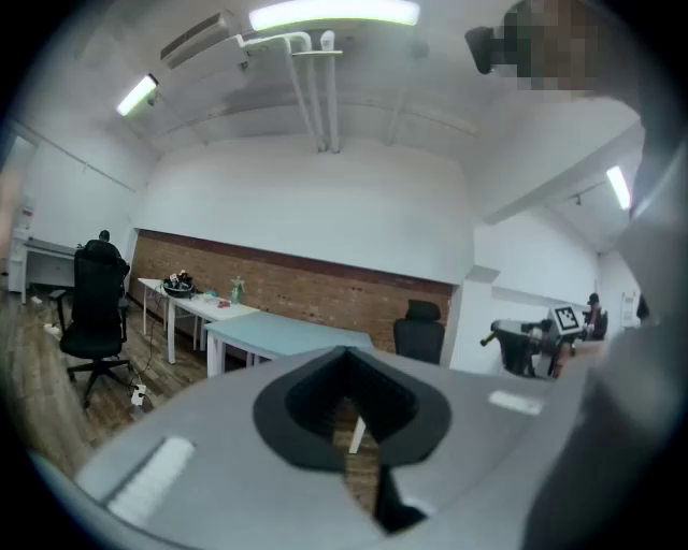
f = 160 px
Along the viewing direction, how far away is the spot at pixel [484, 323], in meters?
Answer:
Approximately 1.43 m.
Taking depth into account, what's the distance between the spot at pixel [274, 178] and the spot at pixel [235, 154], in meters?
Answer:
Approximately 0.88 m.
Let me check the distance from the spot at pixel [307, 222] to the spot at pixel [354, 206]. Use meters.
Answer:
Approximately 0.50 m.
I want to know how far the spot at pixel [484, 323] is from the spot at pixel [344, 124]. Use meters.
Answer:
Approximately 2.81 m.
